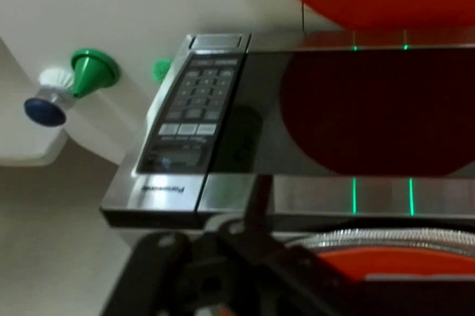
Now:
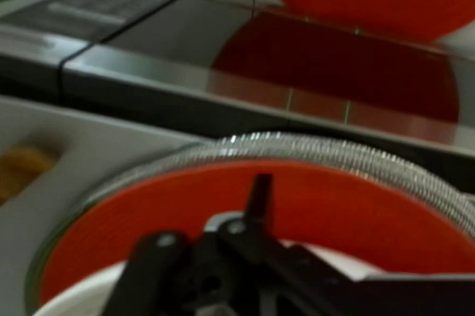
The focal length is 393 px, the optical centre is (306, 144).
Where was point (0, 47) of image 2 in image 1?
[153, 205]
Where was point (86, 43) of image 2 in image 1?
[201, 177]
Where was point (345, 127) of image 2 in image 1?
[407, 216]
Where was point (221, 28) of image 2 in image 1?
[287, 99]
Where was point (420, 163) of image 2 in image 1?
[473, 229]
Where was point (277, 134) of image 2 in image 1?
[355, 230]
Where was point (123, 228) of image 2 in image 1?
hidden
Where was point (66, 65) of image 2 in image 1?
[198, 209]
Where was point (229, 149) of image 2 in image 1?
[323, 244]
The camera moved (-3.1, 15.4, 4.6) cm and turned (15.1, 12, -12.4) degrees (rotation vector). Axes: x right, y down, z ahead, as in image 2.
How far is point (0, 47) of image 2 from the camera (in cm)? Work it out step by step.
In image 1: (153, 205)
Lens distortion: small
Corrected for the turn = (153, 205) rotated by (-15.1, -12, 12.4) degrees = (7, 280)
Disparity in y = 280 - 47 = 233 px
Pixels from centre = 280 - 144 = 136 px
Depth = (focal length × move down - pixels from centre × move ahead) / disparity = (393 × 15.4 - 136 × 4.6) / 233 = (6052.2 - 625.6) / 233 = 5426.6 / 233 = 23.3 cm
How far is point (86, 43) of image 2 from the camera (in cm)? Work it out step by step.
In image 1: (201, 177)
Lens distortion: small
Corrected for the turn = (201, 177) rotated by (-15.1, -12, 12.4) degrees = (80, 256)
Disparity in y = 256 - 43 = 213 px
Pixels from centre = 256 - 144 = 112 px
Depth = (focal length × move down - pixels from centre × move ahead) / disparity = (393 × 15.4 - 112 × 4.6) / 213 = (6052.2 - 515.2) / 213 = 5537 / 213 = 26.0 cm
